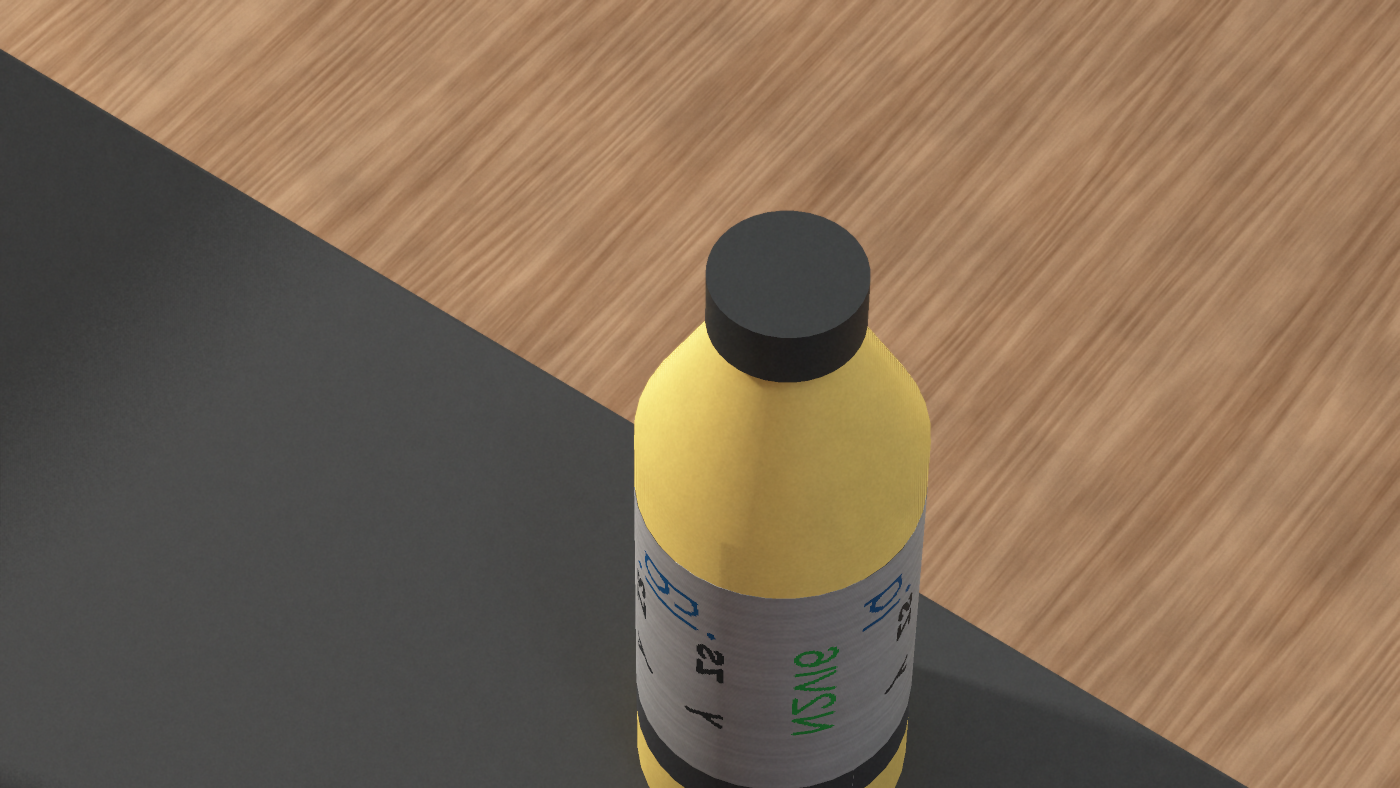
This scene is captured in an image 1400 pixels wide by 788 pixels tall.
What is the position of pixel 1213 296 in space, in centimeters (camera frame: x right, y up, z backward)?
(26.6, 5.0, -214.9)

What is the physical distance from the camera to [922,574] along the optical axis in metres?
2.040

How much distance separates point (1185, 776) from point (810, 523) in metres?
0.140

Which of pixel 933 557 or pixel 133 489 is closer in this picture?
pixel 133 489

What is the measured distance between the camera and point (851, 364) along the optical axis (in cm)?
76.3

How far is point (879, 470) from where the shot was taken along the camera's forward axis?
0.773 meters

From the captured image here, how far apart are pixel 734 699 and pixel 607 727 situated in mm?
68

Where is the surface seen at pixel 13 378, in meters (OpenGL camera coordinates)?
(-0.154, 0.003, -0.933)

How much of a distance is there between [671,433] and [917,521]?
0.175 feet

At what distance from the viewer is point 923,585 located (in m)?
2.036

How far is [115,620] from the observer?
0.892 metres

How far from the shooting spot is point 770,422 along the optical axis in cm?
76.1

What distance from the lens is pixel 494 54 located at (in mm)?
2250

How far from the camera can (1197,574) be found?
2.041 meters

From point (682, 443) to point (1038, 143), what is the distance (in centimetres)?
145.8

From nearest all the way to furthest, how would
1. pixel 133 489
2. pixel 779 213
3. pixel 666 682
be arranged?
pixel 779 213
pixel 666 682
pixel 133 489

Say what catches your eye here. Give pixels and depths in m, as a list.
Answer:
- bottle (778, 525): 0.770 m

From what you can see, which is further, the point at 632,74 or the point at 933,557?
the point at 632,74
